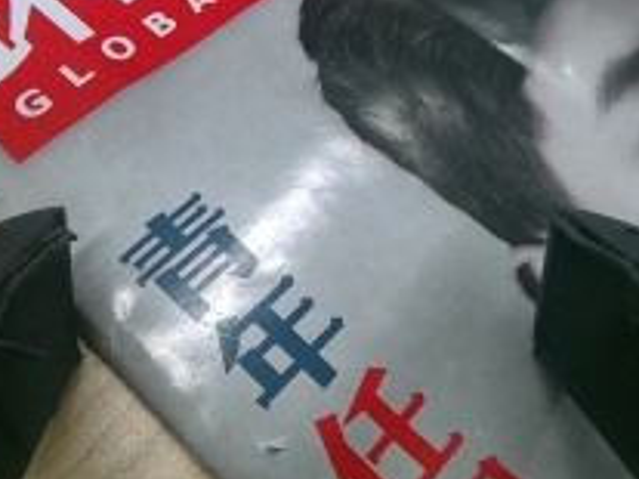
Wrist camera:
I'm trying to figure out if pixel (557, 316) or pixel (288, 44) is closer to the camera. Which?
pixel (557, 316)
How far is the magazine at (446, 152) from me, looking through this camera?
4.4 inches
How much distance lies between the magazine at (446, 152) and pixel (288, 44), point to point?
1.6 inches
